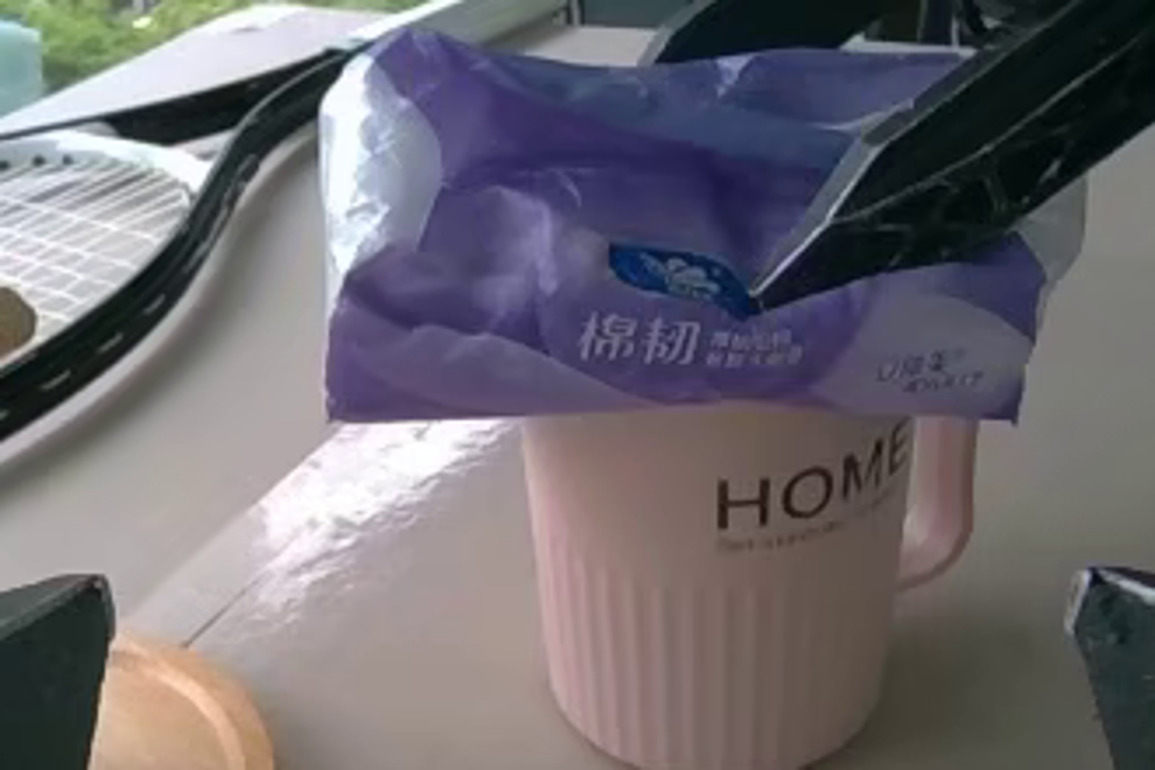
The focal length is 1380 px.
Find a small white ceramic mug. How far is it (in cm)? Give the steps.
Location: (747, 610)
Edges: (540, 595), (897, 595)
Size in pixels = 897 - 540 = 357 px
Actual size ~ 6.9 cm
Depth = focal length * actual size / size in pixels = 1380 * 6.9 / 357 = 26.7 cm
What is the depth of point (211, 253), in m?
0.554
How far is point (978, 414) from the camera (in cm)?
22.7
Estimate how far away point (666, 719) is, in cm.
26.8
